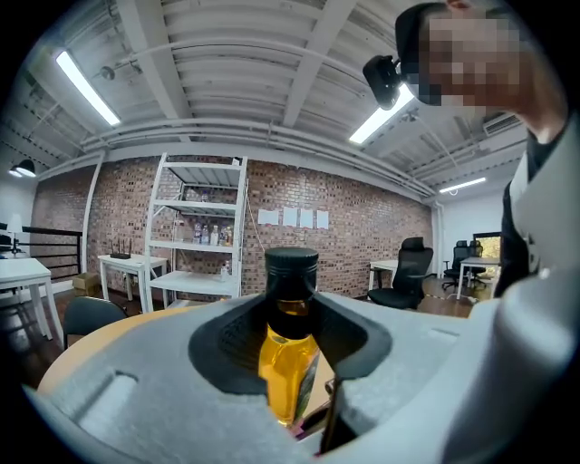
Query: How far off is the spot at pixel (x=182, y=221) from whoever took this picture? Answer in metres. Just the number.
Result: 1.27
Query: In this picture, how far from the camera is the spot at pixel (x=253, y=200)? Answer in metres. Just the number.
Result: 1.94
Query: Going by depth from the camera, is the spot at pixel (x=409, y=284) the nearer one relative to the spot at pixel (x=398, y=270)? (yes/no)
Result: Yes
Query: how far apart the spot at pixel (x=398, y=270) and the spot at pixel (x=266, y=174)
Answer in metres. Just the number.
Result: 2.33
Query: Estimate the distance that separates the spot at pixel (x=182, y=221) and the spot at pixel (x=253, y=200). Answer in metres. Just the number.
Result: 0.98
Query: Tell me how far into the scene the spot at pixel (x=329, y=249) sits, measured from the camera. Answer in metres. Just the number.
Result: 2.22
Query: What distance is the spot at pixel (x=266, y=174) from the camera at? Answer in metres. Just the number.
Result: 2.03
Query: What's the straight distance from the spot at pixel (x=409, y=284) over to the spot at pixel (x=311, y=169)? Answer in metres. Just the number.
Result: 2.22
